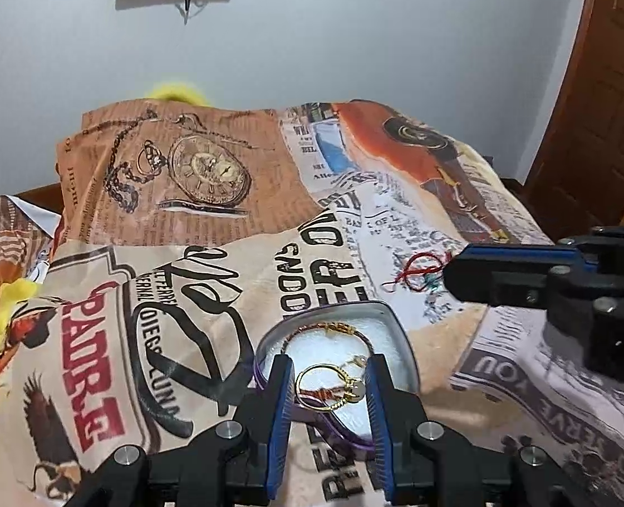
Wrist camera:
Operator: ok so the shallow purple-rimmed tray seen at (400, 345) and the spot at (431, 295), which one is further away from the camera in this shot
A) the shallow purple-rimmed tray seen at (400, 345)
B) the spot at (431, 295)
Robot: B)
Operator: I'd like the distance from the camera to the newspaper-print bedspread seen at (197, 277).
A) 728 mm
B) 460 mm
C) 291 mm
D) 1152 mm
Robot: C)
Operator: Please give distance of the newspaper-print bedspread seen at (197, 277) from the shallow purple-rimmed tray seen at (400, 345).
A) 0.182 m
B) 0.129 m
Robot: A)
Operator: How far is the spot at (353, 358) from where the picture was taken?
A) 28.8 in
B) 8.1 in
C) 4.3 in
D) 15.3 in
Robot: B)
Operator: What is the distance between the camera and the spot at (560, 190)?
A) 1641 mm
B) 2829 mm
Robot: A)
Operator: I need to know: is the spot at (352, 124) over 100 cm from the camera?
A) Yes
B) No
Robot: B)
